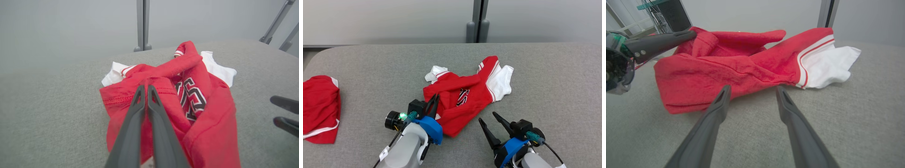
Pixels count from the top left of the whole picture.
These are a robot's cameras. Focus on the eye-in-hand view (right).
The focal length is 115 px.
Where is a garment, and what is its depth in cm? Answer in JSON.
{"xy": [727, 68], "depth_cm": 14.1}
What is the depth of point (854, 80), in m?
0.166
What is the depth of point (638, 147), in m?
0.150
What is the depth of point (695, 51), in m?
0.150
